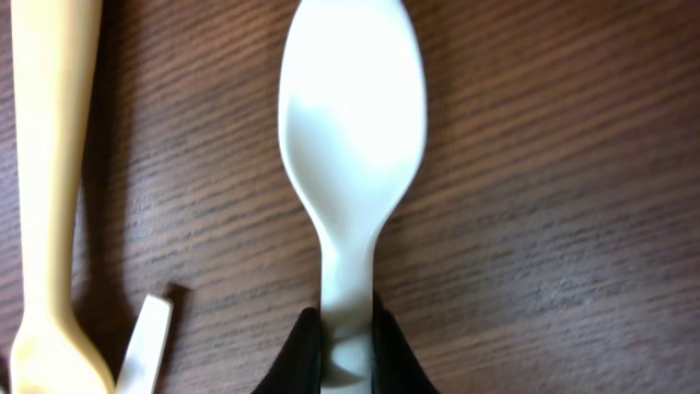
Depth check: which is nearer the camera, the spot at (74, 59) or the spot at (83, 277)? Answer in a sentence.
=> The spot at (74, 59) is the nearer one.
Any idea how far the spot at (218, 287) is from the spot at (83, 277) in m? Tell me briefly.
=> Roughly 0.039 m.
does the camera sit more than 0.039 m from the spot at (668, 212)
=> yes
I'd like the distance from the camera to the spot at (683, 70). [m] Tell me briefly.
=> 0.082 m, roughly.
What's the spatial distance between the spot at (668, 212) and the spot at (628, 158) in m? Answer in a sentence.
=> I get 0.018 m.
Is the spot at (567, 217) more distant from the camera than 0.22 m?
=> no
